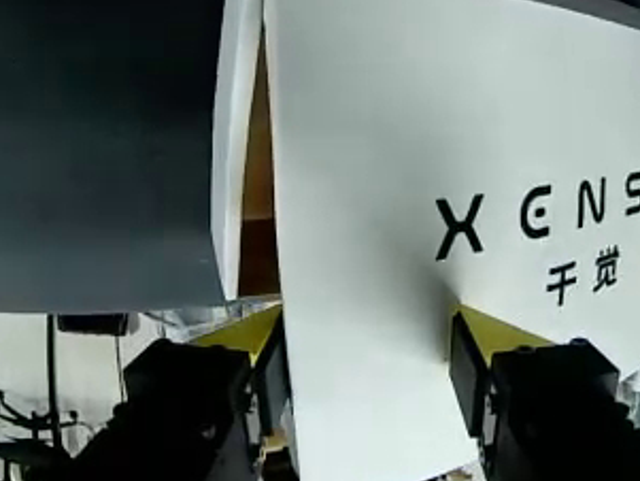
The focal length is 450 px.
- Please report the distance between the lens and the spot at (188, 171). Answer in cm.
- Roughly 17.8 cm.
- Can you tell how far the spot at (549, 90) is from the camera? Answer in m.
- About 0.113 m from the camera.
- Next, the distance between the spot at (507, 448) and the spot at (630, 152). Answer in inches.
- They're about 5.0 in apart.
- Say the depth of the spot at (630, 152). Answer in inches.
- Depth: 5.5 in.
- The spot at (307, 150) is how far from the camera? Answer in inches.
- Maybe 3.7 in.
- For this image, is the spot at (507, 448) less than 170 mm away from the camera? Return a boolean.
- True
